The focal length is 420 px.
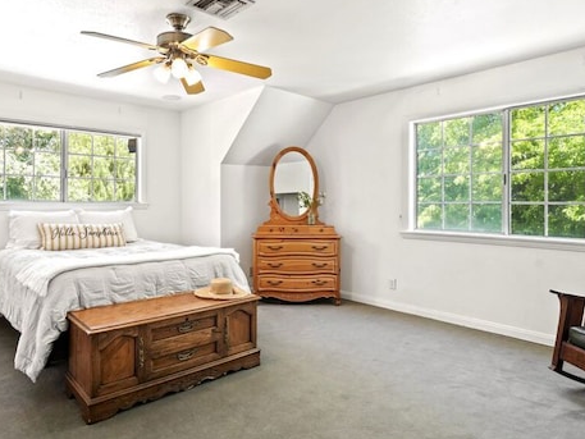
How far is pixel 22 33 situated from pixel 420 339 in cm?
397

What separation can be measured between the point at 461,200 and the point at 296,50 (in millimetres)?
2238

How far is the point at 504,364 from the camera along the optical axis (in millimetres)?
3189

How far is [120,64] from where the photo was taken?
3.64 meters

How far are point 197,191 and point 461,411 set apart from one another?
12.9 feet

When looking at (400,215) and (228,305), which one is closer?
(228,305)

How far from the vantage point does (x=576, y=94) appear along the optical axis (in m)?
3.53

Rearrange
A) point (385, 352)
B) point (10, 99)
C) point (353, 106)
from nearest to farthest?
point (385, 352) → point (10, 99) → point (353, 106)

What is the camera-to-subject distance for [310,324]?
4.09 m

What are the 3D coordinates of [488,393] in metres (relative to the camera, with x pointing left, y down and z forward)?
(-1.20, 1.07, 2.70)

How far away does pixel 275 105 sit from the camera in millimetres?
4706

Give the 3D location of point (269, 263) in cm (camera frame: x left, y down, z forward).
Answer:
(28, 51, 491)

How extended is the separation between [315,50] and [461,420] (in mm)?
2780

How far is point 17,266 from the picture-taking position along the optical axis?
3203 millimetres

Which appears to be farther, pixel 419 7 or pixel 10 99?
pixel 10 99

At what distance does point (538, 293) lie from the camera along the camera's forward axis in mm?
3733

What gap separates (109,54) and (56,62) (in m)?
0.55

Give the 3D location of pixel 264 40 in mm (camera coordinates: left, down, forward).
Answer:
(219, -1360, 3146)

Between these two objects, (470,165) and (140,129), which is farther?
(140,129)

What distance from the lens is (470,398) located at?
262 cm

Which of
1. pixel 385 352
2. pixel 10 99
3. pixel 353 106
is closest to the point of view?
pixel 385 352

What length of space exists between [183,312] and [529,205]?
124 inches

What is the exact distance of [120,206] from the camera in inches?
198
